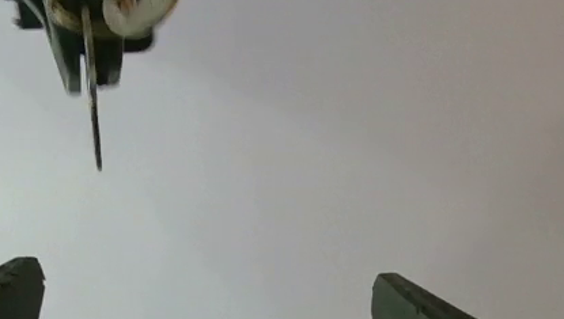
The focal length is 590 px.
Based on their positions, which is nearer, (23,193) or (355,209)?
(355,209)

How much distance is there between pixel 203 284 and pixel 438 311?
61.4 centimetres

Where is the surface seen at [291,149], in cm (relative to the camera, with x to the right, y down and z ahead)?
(0.9, -1.1, 71.0)

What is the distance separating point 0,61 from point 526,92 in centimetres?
66.5

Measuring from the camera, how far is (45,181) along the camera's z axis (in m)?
0.750

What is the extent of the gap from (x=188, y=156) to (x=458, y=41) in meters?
0.340

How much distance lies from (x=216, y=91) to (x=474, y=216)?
333 millimetres

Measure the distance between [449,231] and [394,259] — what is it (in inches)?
2.61

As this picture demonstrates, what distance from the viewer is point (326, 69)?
2.356ft

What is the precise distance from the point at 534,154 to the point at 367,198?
0.597ft

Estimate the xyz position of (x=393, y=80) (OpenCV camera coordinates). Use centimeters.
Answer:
(12.5, -8.9, 70.5)

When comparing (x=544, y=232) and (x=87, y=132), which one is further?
(x=87, y=132)

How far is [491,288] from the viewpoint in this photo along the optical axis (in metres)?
0.656

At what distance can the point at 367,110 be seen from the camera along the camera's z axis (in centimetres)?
70.4

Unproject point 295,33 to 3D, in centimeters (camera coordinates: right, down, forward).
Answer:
(1.4, -15.2, 73.0)

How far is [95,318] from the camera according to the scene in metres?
0.715

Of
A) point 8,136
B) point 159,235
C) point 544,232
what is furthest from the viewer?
point 8,136

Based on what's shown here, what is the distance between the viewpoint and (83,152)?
0.748 metres

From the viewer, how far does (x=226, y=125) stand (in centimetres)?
72.6

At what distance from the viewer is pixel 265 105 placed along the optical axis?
28.45 inches

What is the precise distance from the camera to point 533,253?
655mm

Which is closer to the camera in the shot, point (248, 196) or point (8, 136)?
point (248, 196)

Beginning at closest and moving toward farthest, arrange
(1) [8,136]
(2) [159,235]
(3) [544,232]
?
(3) [544,232] < (2) [159,235] < (1) [8,136]
